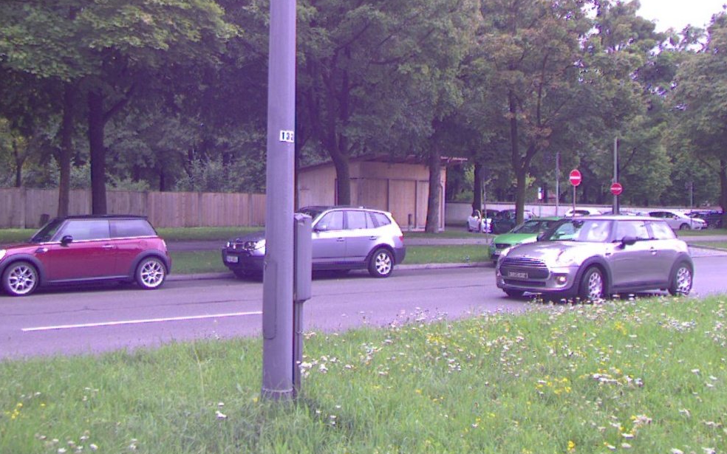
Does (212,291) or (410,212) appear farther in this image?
(410,212)

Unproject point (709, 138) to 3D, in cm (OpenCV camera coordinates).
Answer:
(1565, -396, 3571)

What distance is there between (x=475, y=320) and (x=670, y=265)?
7.57 meters

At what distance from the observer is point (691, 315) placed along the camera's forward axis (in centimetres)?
863

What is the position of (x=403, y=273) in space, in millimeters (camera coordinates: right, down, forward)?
(844, 1003, 16851)

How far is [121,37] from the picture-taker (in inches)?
526

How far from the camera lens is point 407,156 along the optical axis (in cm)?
3823

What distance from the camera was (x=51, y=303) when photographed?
1043 cm

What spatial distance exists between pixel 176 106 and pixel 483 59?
11.8 meters

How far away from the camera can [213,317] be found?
9.42 meters

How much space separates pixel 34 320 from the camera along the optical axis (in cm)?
884

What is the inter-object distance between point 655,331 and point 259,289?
481cm

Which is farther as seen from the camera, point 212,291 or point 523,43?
point 523,43

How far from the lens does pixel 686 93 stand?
3578 centimetres

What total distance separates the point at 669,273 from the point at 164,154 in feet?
224

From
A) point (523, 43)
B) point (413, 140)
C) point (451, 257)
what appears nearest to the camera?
point (451, 257)

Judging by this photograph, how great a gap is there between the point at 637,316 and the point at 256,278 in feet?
17.5

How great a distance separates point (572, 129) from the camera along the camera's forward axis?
88.8 ft

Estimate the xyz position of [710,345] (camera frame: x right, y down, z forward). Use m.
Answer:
(2.97, 0.98, 6.84)

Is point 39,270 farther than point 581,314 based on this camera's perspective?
Yes

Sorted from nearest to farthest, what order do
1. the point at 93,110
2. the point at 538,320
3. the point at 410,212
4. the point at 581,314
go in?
the point at 538,320, the point at 581,314, the point at 93,110, the point at 410,212

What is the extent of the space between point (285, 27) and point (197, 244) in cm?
1712

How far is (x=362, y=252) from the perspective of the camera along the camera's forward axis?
17256mm
